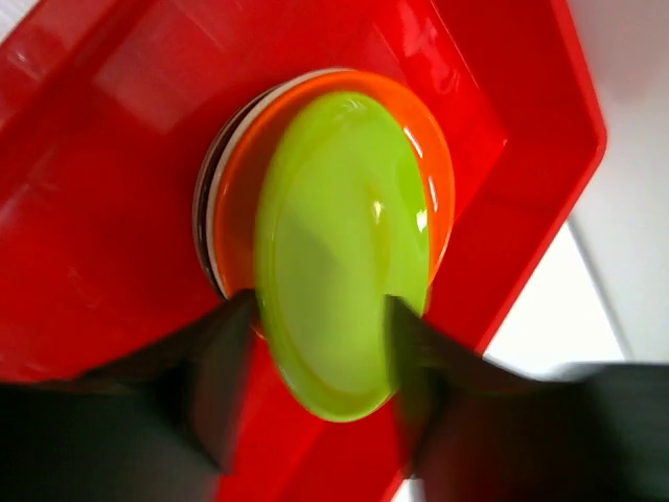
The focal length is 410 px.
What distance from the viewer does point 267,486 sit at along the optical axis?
0.997 feet

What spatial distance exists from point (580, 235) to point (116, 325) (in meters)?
0.476

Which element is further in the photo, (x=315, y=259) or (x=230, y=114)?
(x=230, y=114)

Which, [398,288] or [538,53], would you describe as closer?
[398,288]

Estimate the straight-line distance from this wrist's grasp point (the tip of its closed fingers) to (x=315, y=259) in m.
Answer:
0.016

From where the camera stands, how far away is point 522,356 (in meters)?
0.479

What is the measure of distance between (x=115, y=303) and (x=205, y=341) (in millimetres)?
139

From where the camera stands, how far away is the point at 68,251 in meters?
0.195

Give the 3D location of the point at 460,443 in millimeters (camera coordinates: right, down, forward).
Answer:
(20, 31, 66)

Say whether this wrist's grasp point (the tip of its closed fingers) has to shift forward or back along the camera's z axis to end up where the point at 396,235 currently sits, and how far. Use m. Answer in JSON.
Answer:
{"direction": "forward", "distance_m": 0.033}

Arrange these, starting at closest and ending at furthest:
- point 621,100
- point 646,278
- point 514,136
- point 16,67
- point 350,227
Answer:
point 16,67, point 350,227, point 621,100, point 514,136, point 646,278

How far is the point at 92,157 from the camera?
0.190 metres

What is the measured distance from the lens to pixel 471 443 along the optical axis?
0.061 meters

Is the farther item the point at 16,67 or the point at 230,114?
the point at 230,114

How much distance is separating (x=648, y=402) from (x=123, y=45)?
22.3 centimetres

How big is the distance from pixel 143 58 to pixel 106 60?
1.6cm

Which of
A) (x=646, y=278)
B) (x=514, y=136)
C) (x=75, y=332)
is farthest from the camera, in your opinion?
(x=646, y=278)

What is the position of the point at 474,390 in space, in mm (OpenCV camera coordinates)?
(22, 21, 63)

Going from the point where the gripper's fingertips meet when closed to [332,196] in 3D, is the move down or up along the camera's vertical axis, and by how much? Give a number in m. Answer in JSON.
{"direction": "up", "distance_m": 0.039}

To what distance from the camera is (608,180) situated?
14.35 inches

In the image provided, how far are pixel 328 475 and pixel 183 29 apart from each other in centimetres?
29.3

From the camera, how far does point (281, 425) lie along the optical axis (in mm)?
297

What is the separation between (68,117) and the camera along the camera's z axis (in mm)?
180

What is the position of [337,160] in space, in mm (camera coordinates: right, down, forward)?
(1, -36, 158)

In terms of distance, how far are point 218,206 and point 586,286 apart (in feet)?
1.703

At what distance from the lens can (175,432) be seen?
83 millimetres

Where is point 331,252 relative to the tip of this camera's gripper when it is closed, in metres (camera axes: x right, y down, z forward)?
(0.005, -0.018, 0.010)
